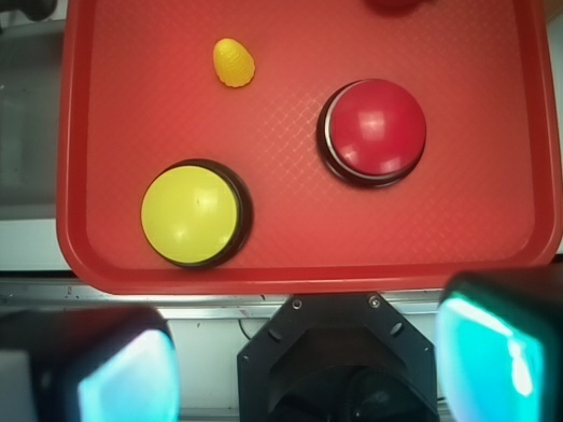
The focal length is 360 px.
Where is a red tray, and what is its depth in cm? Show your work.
Location: (306, 0)
Edges: (60, 115), (556, 115)
Size in the image = 556 - 60 = 496 px
Physical size ≈ 41.0 cm
Depth = focal length * physical size / size in the image = 360 * 41.0 / 496 = 29.8 cm
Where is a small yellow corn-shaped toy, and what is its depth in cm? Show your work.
Location: (234, 64)
Edges: (213, 62), (254, 62)
Size in the image = 254 - 213 = 41 px
Physical size ≈ 3.3 cm
Depth = focal length * physical size / size in the image = 360 * 3.3 / 41 = 29.0 cm
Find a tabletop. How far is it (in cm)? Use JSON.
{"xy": [203, 355], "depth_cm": 28.3}
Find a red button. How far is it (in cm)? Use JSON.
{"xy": [377, 131], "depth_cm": 26.0}
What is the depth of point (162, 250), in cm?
25.3
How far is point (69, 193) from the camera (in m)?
0.274
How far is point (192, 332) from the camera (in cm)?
28.4
